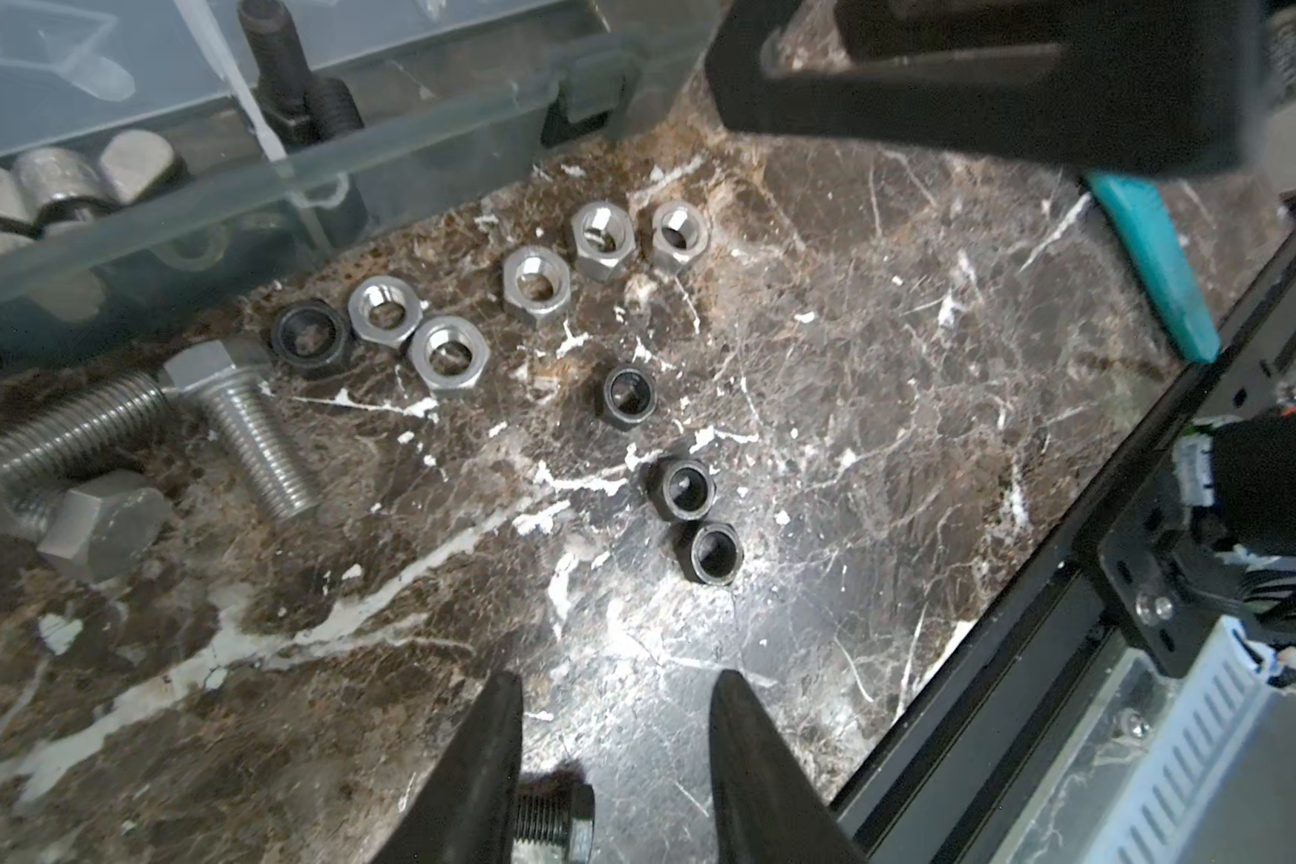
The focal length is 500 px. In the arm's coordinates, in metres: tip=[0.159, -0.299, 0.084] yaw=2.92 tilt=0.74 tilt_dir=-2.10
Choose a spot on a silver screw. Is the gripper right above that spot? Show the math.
Silver screw: pixel (212, 373)
Where the gripper would land: (547, 637)
Error right in the picture ≈ -0.097 m
Error up in the picture ≈ 0.069 m
Picture right, in the arm's axes = (cos(yaw), sin(yaw)) = (cos(2.92), sin(2.92)) = (-0.976, 0.220)
Picture up, in the arm's axes = (-sin(yaw), cos(yaw)) = (-0.220, -0.976)
Move = error right × picture right + error up × picture up = -0.097 × (-0.976, 0.220) + 0.069 × (-0.220, -0.976) = (0.079, -0.089) m
Goal = tip + move = (0.159, -0.299) + (0.079, -0.089) = (0.238, -0.388) m
Distance to move = √(0.079² + (-0.089)²) = 0.119 m
Lined up (within 0.02 m)? 0.119 ≥ 0.02, so no
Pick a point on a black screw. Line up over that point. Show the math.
Black screw: pixel (554, 819)
Where the gripper would land: (547, 637)
Error right in the picture ≈ 0.001 m
Error up in the picture ≈ -0.046 m
Picture right, in the arm's axes = (cos(yaw), sin(yaw)) = (cos(2.92), sin(2.92)) = (-0.976, 0.220)
Picture up, in the arm's axes = (-sin(yaw), cos(yaw)) = (-0.220, -0.976)
Move = error right × picture right + error up × picture up = 0.001 × (-0.976, 0.220) + (-0.046) × (-0.220, -0.976) = (0.009, 0.045) m
Goal = tip + move = (0.159, -0.299) + (0.009, 0.045) = (0.168, -0.254) m
Distance to move = √(0.009² + 0.045²) = 0.046 m
Lined up already (within 0.02 m)? 0.046 ≥ 0.02, so no
